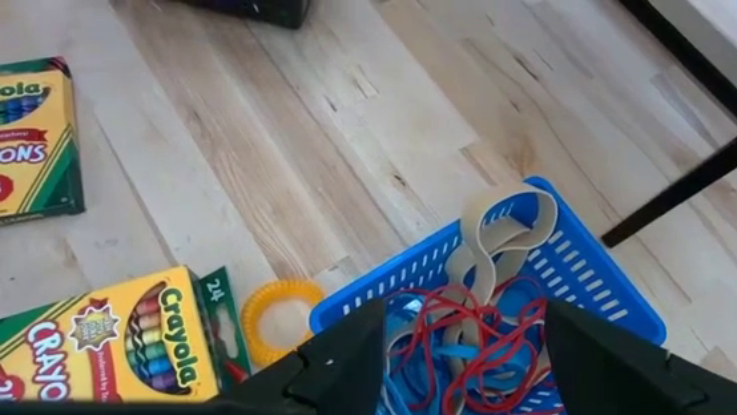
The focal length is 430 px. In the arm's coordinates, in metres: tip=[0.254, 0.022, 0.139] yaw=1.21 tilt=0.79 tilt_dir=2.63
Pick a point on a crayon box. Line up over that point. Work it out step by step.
Crayon box: pixel (40, 158)
Where the gripper would land: (405, 377)
Error right in the picture ≈ -0.216 m
Error up in the picture ≈ 0.117 m
Picture right, in the arm's axes = (cos(yaw), sin(yaw)) = (cos(1.21), sin(1.21)) = (0.353, 0.936)
Picture up, in the arm's axes = (-sin(yaw), cos(yaw)) = (-0.936, 0.353)
Move = error right × picture right + error up × picture up = -0.216 × (0.353, 0.936) + 0.117 × (-0.936, 0.353) = (-0.186, -0.161) m
Goal = tip + move = (0.254, 0.022) + (-0.186, -0.161) = (0.068, -0.139) m
Length of the move = √((-0.186)² + (-0.161)²) = 0.246 m
Lined up already (within 0.02 m)? 0.246 ≥ 0.02, so no
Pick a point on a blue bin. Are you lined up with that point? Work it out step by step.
Blue bin: pixel (580, 277)
Where the gripper would land: (405, 377)
Error right in the picture ≈ 0.100 m
Error up in the picture ≈ 0.056 m
Picture right, in the arm's axes = (cos(yaw), sin(yaw)) = (cos(1.21), sin(1.21)) = (0.353, 0.936)
Picture up, in the arm's axes = (-sin(yaw), cos(yaw)) = (-0.936, 0.353)
Move = error right × picture right + error up × picture up = 0.100 × (0.353, 0.936) + 0.056 × (-0.936, 0.353) = (-0.017, 0.113) m
Goal = tip + move = (0.254, 0.022) + (-0.017, 0.113) = (0.237, 0.135) m
Length of the move = √((-0.017)² + 0.113²) = 0.114 m
Lined up (within 0.02 m)? 0.114 ≥ 0.02, so no
